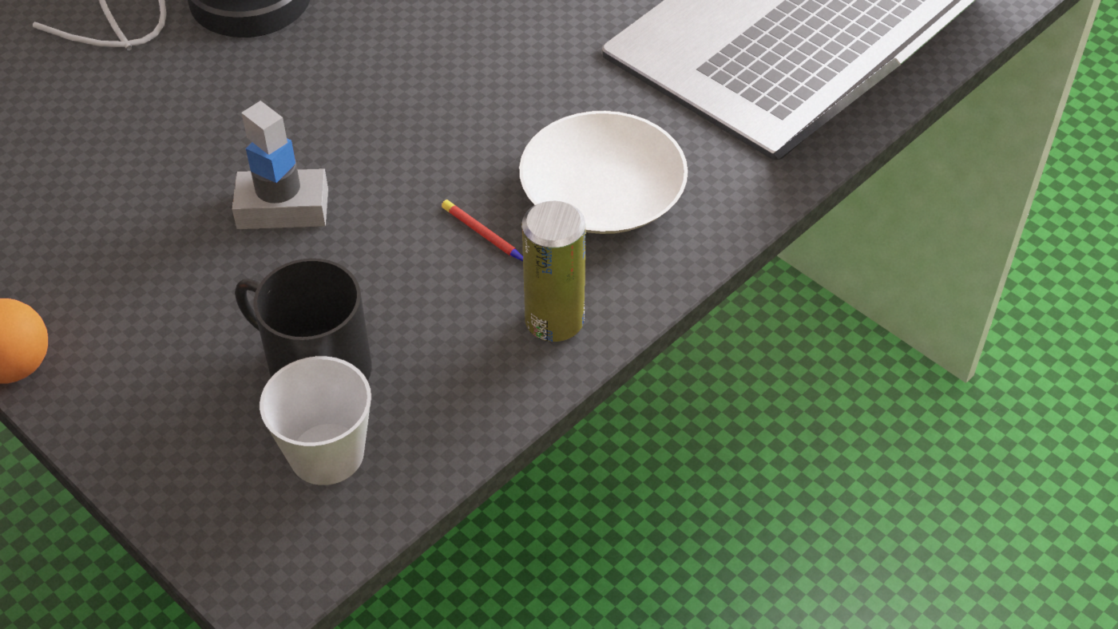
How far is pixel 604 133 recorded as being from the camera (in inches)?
59.74

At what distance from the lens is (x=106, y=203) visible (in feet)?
4.87

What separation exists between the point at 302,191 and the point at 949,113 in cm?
91.6

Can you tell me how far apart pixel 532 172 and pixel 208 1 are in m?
0.42

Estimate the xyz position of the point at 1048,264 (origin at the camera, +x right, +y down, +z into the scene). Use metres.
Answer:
(0.762, -0.078, 2.410)

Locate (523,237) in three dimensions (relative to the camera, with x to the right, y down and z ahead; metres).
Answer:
(-0.030, -0.064, 1.291)

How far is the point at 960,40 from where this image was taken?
163.1cm

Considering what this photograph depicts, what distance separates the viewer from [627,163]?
1510mm

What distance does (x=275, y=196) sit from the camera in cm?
143.6

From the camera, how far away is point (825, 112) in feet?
4.67

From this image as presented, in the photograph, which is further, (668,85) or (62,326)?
(668,85)

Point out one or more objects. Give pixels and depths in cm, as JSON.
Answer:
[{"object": "laptop", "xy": [774, 58], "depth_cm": 159.4}, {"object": "cube", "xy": [271, 161], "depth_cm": 139.7}]

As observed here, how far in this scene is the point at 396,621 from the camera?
2022 millimetres

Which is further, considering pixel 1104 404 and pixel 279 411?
pixel 1104 404

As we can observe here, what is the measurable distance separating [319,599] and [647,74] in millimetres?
657

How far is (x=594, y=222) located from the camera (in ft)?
4.80

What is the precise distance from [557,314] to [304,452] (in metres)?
0.26

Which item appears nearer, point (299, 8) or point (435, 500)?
point (435, 500)
